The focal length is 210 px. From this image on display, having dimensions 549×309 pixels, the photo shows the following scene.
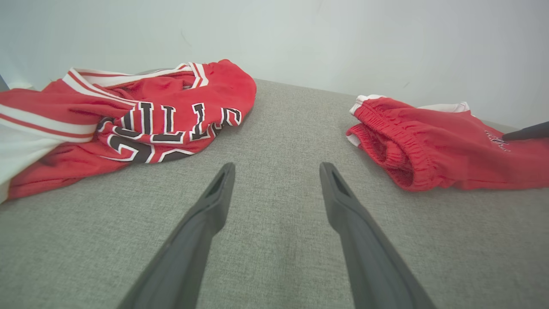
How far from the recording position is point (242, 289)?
0.442 feet

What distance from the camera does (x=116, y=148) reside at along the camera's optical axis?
0.18 metres

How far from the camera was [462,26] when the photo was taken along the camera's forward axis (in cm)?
44.8

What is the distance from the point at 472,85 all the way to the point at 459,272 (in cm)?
59.4

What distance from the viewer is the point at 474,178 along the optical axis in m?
0.20

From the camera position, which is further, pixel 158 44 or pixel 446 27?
pixel 158 44

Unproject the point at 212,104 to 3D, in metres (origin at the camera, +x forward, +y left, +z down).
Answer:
(0.227, 0.069, -0.064)

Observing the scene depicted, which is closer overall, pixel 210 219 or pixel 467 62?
pixel 210 219

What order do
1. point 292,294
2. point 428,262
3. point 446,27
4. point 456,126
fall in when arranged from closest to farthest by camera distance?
point 292,294 < point 428,262 < point 456,126 < point 446,27

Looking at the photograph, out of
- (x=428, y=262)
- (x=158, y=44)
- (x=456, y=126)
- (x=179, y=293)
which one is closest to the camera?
(x=179, y=293)

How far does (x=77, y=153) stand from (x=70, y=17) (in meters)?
0.63

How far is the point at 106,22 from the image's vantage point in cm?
51.2

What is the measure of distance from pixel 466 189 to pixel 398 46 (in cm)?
42.4

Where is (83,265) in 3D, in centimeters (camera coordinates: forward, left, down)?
(13.4, 13.2, 7.0)

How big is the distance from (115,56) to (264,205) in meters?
0.68

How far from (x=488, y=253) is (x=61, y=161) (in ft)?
1.24

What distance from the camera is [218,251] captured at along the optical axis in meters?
0.15

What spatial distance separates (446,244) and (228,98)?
26.1cm

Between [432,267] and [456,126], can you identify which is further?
[456,126]

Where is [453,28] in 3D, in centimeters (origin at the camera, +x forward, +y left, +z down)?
(45.2, -40.5, -30.9)

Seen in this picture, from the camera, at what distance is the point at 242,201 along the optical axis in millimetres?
178

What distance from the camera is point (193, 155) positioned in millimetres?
209

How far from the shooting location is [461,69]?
19.73 inches
